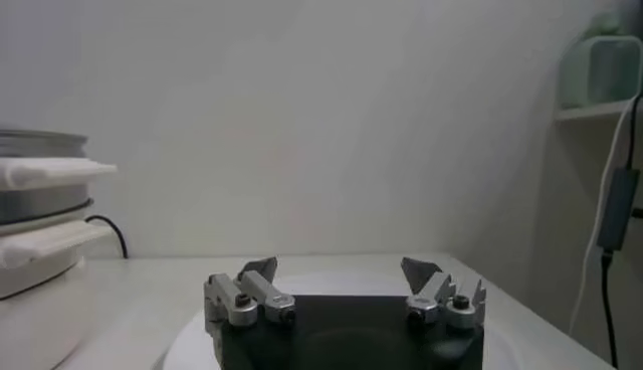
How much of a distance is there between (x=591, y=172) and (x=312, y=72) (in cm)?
61.1

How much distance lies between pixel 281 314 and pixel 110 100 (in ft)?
2.11

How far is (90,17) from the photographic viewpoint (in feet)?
1.93

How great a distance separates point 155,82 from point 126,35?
0.10 metres

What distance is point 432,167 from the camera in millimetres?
662

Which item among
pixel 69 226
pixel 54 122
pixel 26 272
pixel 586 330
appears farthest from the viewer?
pixel 586 330

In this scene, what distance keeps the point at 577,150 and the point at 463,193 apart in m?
0.26

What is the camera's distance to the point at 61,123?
60.7 centimetres

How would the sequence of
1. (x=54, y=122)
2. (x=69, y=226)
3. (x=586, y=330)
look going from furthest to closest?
1. (x=586, y=330)
2. (x=54, y=122)
3. (x=69, y=226)

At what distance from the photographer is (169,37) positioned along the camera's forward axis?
0.60 m

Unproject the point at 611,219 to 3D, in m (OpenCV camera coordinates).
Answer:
(0.419, 0.045, 0.483)

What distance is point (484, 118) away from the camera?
65.9 centimetres

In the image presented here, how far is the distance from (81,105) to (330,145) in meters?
0.46

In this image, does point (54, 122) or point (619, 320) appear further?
point (619, 320)

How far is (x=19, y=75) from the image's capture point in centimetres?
59.3

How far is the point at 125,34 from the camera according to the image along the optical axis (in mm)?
595

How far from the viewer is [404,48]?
63.1 cm

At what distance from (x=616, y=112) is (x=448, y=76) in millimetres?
279

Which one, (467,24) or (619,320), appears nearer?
(467,24)

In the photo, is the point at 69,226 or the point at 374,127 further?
the point at 374,127

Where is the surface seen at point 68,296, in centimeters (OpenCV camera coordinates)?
(-24.2, 10.1, 31.2)

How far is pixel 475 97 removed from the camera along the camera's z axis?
2.142 feet

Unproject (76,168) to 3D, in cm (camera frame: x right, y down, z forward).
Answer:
(-20.7, -1.7, 27.6)
